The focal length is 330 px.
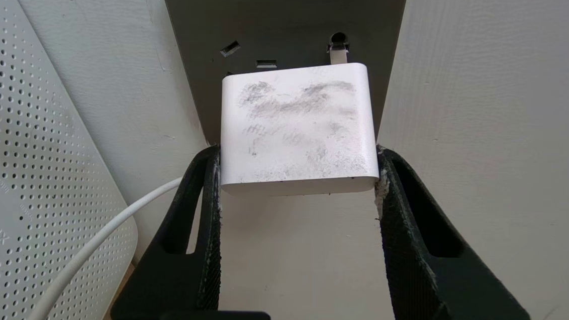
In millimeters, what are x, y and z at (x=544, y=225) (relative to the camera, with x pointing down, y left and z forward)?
(45, -177, 227)

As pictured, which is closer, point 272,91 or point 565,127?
point 272,91

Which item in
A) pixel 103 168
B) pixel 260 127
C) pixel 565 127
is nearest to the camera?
pixel 260 127

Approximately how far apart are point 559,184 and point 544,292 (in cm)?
15.7

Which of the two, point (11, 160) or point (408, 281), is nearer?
point (408, 281)

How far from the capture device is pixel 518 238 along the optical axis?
0.791ft

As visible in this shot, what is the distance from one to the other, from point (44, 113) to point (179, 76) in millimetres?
70

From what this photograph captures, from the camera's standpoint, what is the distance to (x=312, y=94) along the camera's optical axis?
0.419 ft

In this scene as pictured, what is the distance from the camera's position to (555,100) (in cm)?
15.8

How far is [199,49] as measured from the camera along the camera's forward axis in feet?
0.445

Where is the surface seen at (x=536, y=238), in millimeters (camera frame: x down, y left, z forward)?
(57, -181, 239)

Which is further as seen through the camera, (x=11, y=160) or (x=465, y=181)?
(x=465, y=181)

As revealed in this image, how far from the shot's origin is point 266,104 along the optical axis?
0.419 feet

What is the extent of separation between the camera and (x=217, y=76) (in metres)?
0.145

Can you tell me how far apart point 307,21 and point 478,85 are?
0.284 feet

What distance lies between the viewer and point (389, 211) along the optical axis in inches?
4.26

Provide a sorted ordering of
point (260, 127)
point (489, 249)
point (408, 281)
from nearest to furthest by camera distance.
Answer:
point (408, 281), point (260, 127), point (489, 249)

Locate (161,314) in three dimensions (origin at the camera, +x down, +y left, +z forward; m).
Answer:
(0.035, 0.027, 0.071)

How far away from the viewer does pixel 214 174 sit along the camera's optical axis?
0.115 metres

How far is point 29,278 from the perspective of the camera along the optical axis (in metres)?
0.158

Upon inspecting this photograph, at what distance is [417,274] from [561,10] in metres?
0.123

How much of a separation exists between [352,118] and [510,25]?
2.99 inches

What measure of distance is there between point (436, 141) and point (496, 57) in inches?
1.98
